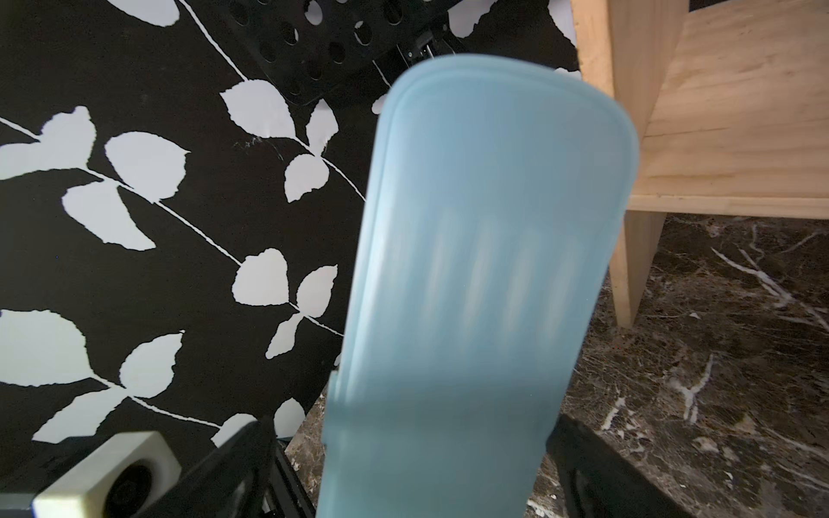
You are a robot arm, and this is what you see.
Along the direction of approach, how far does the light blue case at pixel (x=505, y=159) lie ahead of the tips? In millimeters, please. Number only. 18
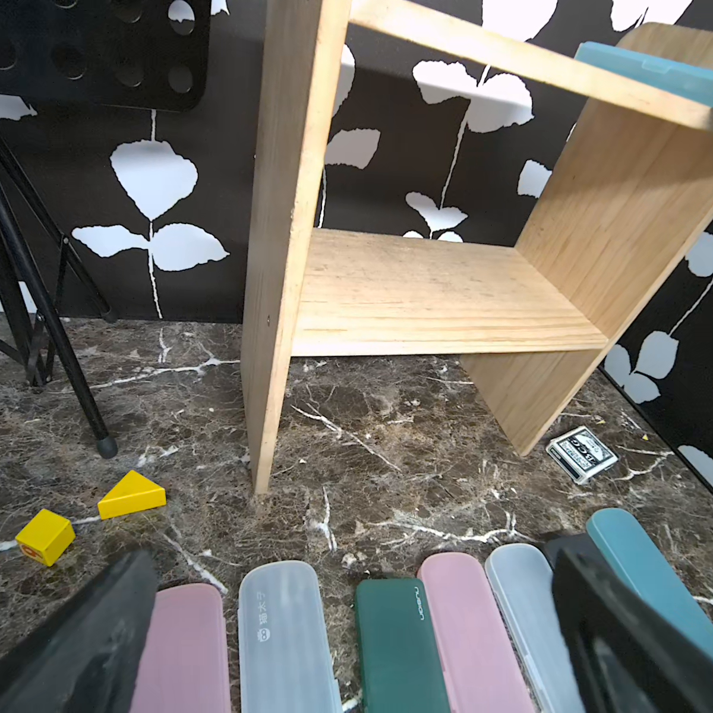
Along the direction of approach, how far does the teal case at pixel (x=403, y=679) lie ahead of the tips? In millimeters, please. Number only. 121
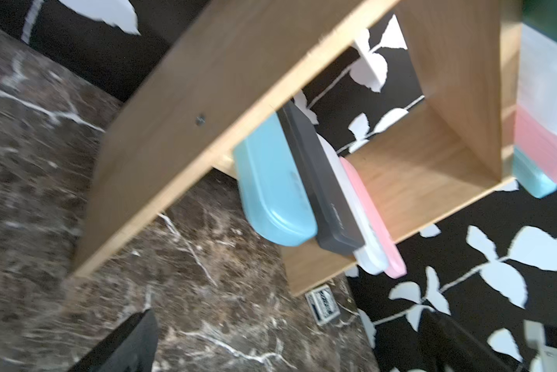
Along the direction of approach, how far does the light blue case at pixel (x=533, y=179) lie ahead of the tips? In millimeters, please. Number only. 225
